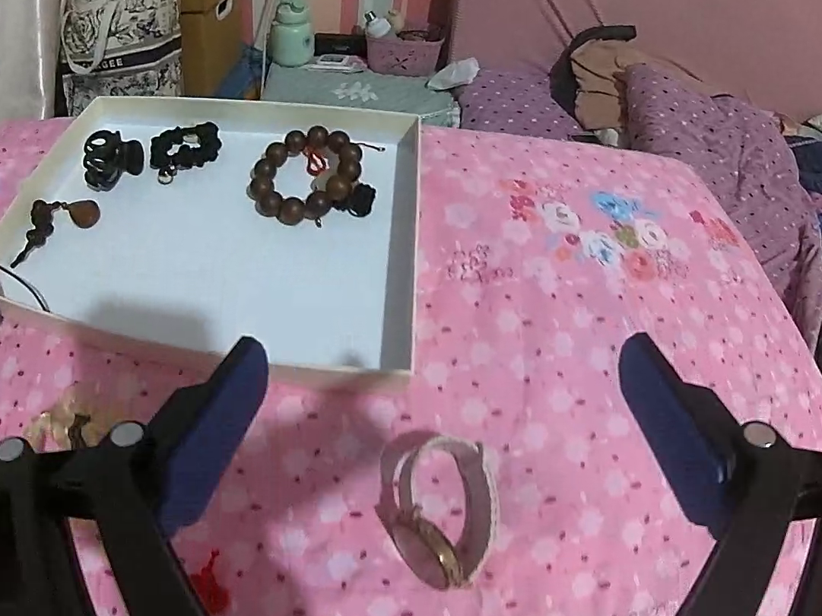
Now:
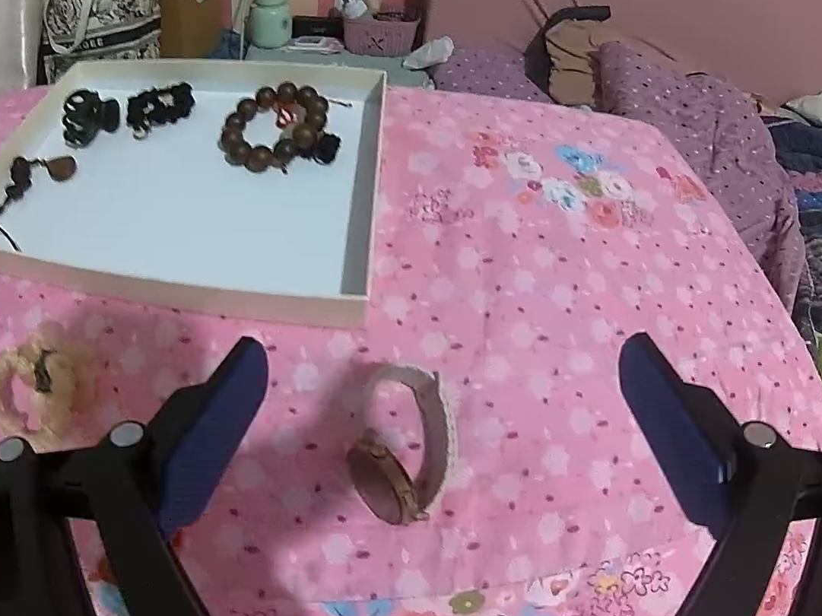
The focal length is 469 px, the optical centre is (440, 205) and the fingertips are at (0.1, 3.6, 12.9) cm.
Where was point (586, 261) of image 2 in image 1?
[623, 320]
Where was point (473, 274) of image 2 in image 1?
[513, 338]
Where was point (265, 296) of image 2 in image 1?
[306, 368]
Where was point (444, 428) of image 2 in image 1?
[486, 498]
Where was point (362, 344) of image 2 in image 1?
[404, 411]
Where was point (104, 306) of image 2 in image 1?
[137, 368]
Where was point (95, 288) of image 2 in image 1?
[126, 349]
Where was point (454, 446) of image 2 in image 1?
[496, 514]
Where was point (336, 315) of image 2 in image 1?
[378, 384]
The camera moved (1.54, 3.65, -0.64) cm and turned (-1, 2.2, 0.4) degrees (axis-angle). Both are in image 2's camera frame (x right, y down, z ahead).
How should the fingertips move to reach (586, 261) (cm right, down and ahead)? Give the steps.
In image 1: (623, 320)
Lens distortion: too large to triangulate
Depth ≈ 33.3 cm
Right of the camera ≈ 10.8 cm
Down from the camera ≈ 4.2 cm
Offset = (right, down, depth) − fingertips = (10.8, 4.2, 33.3) − (0.1, 3.6, 12.9) = (10.7, 0.6, 20.4) cm
Would closing now pinch that exact spot? no
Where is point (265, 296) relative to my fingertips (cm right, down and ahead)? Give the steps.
In image 1: (306, 368)
Lens distortion: too large to triangulate
Depth ≈ 24.6 cm
Right of the camera ≈ -9.8 cm
Down from the camera ≈ 5.1 cm
Offset = (right, down, depth) − fingertips = (-9.8, 5.1, 24.6) − (0.1, 3.6, 12.9) = (-9.9, 1.5, 11.7) cm
Would closing now pinch that exact spot? no
